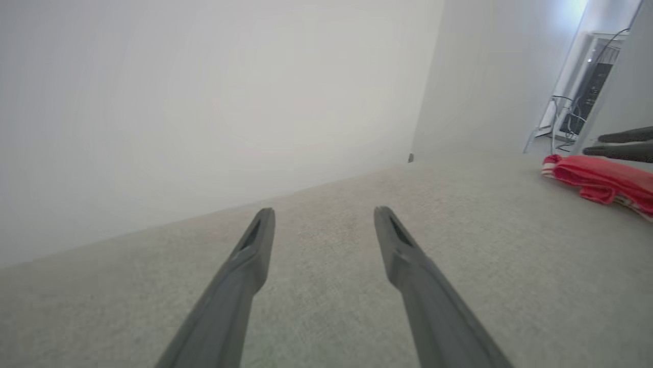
| the spot at pixel (426, 229) range from camera | 0.25 m |
| the spot at pixel (154, 85) camera depth | 0.34 m |
| the spot at pixel (538, 348) depth (from camera) | 0.15 m |
| the spot at pixel (292, 207) depth estimate | 0.28 m |
| range to the spot at pixel (417, 115) | 0.67 m |
